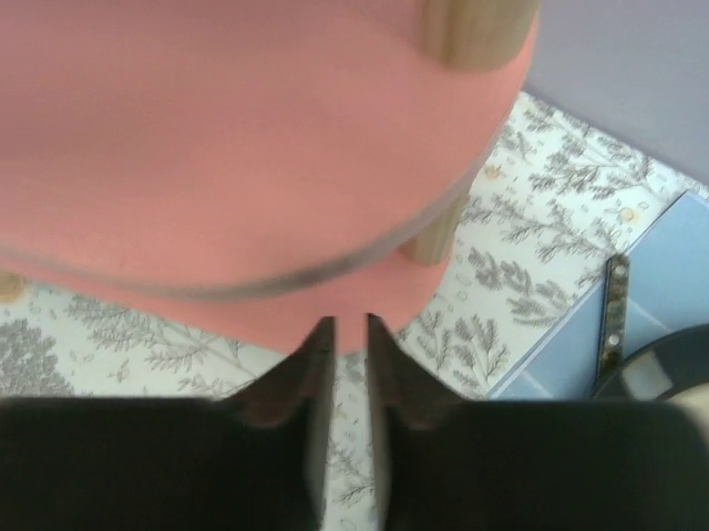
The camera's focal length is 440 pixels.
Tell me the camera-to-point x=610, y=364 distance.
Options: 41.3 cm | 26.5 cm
26.5 cm
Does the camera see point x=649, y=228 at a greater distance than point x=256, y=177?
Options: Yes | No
Yes
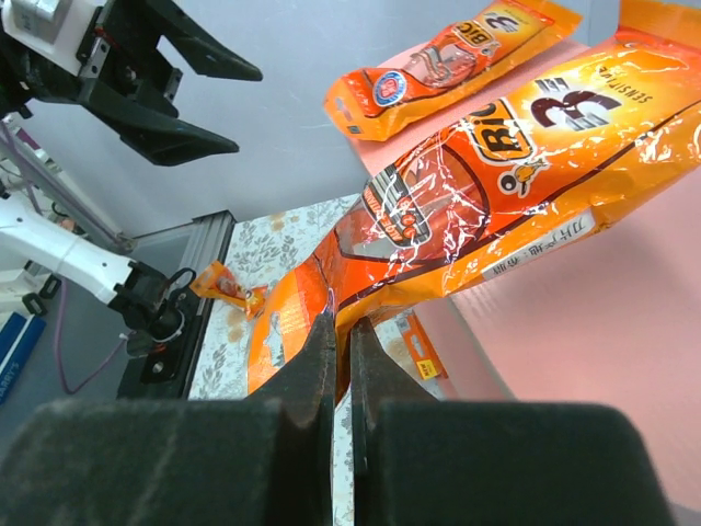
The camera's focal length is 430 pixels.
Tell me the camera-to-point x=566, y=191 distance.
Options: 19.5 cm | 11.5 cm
11.5 cm
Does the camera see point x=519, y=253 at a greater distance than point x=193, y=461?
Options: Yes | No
Yes
